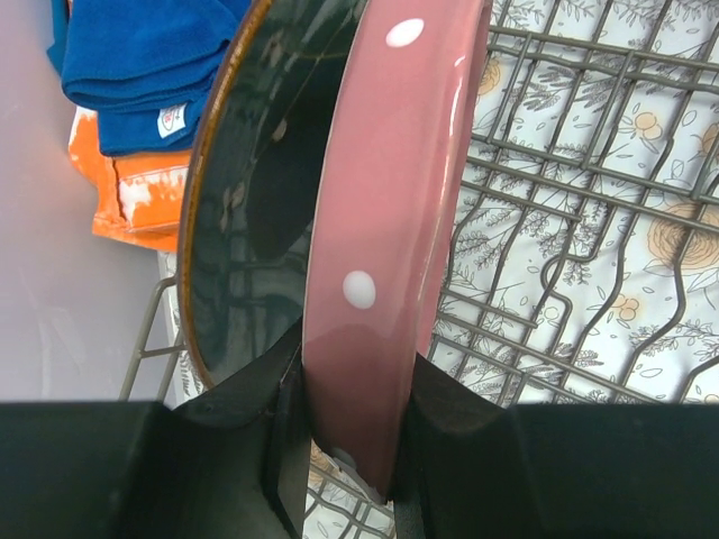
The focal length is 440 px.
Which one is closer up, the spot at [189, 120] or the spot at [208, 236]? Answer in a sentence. Of the two, the spot at [189, 120] and the spot at [208, 236], the one nearest the camera is the spot at [208, 236].
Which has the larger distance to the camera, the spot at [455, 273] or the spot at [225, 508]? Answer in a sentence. Comparing the spot at [225, 508] and the spot at [455, 273], the more distant object is the spot at [455, 273].
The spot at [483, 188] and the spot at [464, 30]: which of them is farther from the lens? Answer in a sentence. Of the spot at [483, 188] and the spot at [464, 30], the more remote from the camera is the spot at [483, 188].
